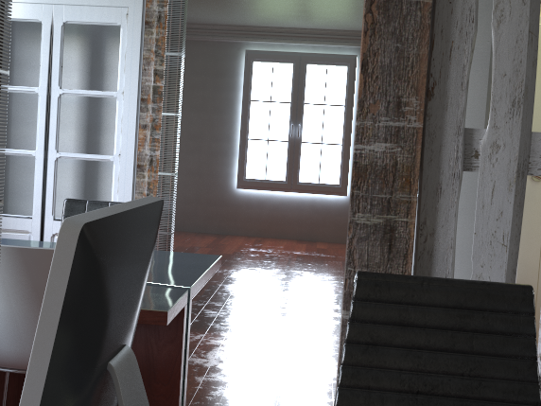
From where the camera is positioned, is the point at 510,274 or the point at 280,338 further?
the point at 280,338

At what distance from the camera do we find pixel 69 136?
235 inches

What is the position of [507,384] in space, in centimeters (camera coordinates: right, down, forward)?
(55, 42, 198)

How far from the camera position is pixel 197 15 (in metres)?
11.1

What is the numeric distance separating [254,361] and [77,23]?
2.54 meters

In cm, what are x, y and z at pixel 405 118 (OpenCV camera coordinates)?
(36, -23, 228)

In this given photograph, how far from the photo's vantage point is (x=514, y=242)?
2338 mm

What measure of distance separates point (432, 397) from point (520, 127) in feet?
2.60

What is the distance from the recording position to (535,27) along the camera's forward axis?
7.55 feet

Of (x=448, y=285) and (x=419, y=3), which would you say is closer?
(x=448, y=285)

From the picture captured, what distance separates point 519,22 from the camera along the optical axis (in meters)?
2.29

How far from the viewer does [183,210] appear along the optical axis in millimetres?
12229

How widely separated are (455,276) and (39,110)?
3788mm

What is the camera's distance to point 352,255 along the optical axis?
2315 millimetres

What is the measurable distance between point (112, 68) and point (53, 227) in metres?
1.21

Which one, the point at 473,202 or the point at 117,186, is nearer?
the point at 473,202

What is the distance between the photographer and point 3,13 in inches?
96.9

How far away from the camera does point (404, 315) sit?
2013 millimetres

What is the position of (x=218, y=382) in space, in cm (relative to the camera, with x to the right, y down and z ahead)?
(-29, 99, 461)

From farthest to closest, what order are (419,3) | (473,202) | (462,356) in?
1. (473,202)
2. (419,3)
3. (462,356)

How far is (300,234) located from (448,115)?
9.86m

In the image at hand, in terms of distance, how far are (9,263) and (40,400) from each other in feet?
6.67

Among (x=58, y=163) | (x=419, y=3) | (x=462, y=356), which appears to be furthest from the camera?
(x=58, y=163)
